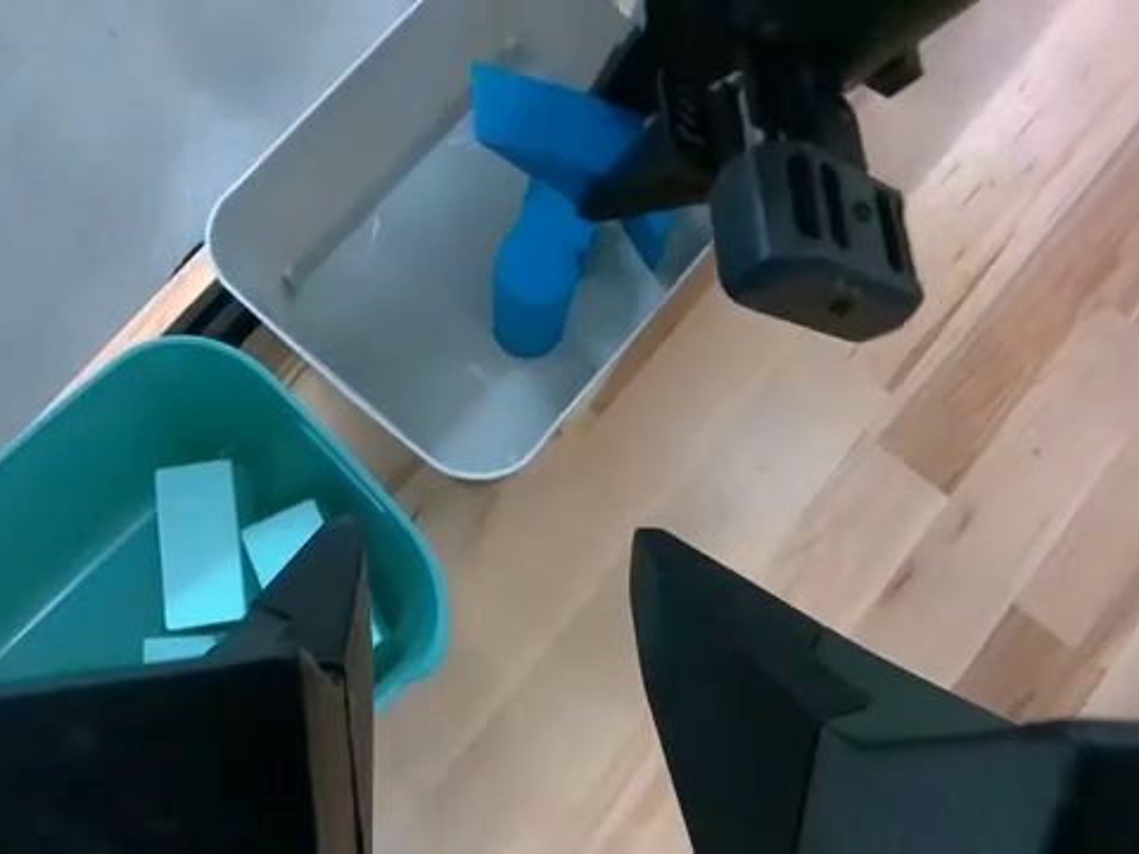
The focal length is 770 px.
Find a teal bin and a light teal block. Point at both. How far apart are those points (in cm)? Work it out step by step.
Teal bin: at (8, 596), depth: about 29.5 cm
Light teal block: at (198, 489), depth: about 28.7 cm
Offset across the image: about 8.8 cm
Depth offset = 29.5 - 28.7 = 0.8 cm
Distance = sqrt(offset across the image^2 + depth offset^2) = sqrt(8.8^2 + 0.8^2) = 8.8 cm
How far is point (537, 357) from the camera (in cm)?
32.7
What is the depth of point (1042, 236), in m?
0.34
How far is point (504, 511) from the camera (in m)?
0.32
